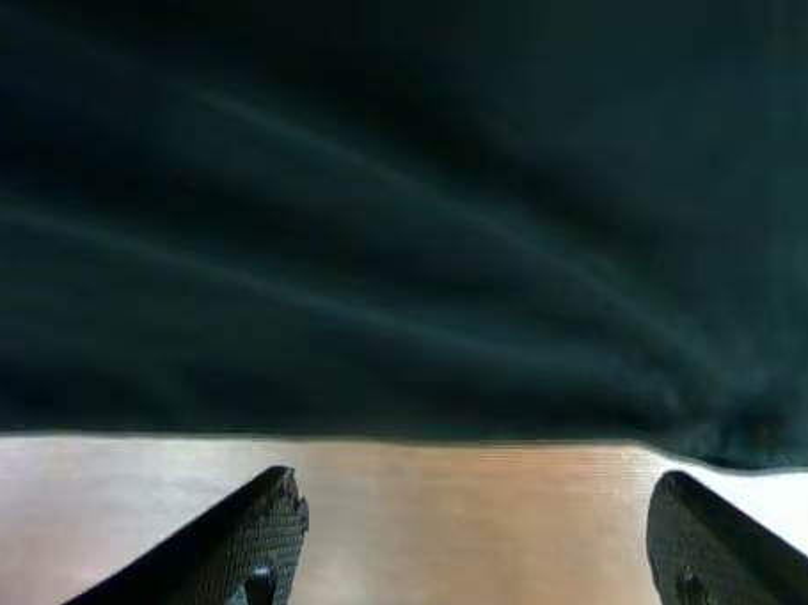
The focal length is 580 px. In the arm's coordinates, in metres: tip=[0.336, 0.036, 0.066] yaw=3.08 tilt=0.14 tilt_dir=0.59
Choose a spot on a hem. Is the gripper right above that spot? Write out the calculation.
Hem: pixel (443, 435)
Going straight down, the gripper lands at: (505, 278)
Gap right in the image ≈ -0.019 m
Gap up in the image ≈ -0.061 m
Image right, in the arm's axes = (cos(yaw), sin(yaw)) = (cos(3.08), sin(3.08)) = (-0.998, 0.062)
Image up, in the arm's axes = (-sin(yaw), cos(yaw)) = (-0.062, -0.998)
Move = gap right × image right + gap up × image up = -0.019 × (-0.998, 0.062) + (-0.061) × (-0.062, -0.998) = (0.023, 0.060) m
Goal = tip + move = (0.336, 0.036) + (0.023, 0.060) = (0.359, 0.096) m
Length of the move = √(0.023² + 0.060²) = 0.064 m
Lined up (within 0.02 m)? 0.064 ≥ 0.02, so no
